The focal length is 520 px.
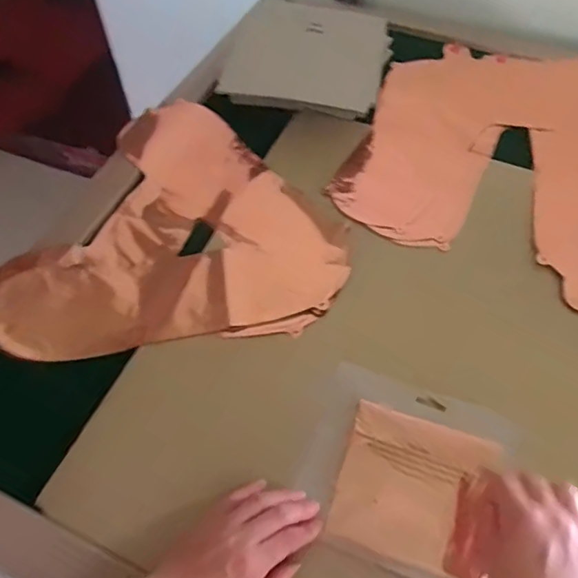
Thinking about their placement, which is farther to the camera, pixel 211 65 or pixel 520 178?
pixel 211 65

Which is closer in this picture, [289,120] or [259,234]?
[259,234]

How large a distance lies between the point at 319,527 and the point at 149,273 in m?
0.32

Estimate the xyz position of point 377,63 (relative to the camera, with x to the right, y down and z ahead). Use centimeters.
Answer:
(12.5, -31.7, 73.7)

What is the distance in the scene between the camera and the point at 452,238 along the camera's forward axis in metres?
0.62

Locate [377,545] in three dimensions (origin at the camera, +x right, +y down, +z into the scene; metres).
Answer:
(0.077, 0.225, 0.458)

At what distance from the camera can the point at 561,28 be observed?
31.90 inches

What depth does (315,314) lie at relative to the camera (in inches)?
21.95

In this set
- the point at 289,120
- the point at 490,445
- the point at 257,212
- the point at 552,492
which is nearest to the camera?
the point at 552,492

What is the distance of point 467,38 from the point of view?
0.86 metres

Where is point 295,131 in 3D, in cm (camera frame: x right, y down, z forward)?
(0.9, -21.3, 70.8)

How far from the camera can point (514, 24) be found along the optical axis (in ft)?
2.69

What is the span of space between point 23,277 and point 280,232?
11.40 inches

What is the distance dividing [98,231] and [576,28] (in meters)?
0.76

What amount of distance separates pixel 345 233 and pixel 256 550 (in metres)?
0.35

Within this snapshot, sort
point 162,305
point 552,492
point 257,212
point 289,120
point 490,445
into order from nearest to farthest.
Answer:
point 552,492 → point 490,445 → point 162,305 → point 257,212 → point 289,120

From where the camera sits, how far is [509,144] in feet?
2.31

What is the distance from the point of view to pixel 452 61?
2.622 feet

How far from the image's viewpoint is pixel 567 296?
56.9cm

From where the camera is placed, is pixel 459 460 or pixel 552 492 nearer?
pixel 552 492

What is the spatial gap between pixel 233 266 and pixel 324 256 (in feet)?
0.34

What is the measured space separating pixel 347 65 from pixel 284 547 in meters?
0.61

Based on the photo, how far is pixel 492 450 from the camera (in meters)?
0.45
